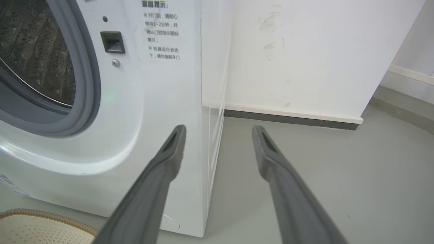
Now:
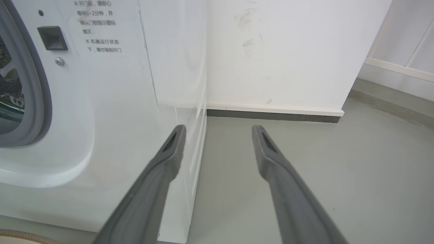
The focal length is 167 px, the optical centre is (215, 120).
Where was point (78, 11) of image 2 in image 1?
[146, 22]
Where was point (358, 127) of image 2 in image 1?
[377, 135]
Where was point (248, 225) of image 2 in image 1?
[263, 225]
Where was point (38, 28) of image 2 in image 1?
[101, 32]
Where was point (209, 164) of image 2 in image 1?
[225, 163]
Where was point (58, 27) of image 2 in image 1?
[119, 32]
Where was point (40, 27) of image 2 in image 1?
[102, 31]
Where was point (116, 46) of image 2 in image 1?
[175, 54]
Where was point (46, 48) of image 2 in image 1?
[106, 51]
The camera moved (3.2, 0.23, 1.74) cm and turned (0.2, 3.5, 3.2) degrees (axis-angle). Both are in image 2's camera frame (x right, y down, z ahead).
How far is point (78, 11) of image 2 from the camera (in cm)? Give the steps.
Same point in image 1: (146, 22)
Lens distortion: too large to triangulate
Depth ~ 12.3 cm
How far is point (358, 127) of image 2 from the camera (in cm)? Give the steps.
Same point in image 1: (377, 135)
Lens distortion: too large to triangulate
Depth ~ 84.9 cm
